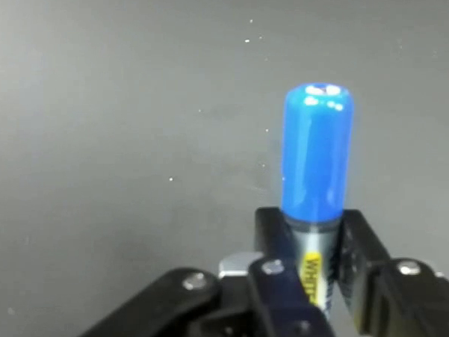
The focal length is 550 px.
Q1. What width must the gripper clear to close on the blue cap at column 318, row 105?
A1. 1.9 centimetres.

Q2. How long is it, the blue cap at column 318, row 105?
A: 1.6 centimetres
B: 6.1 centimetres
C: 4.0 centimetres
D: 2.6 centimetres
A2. C

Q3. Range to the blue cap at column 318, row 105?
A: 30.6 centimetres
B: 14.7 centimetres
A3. B

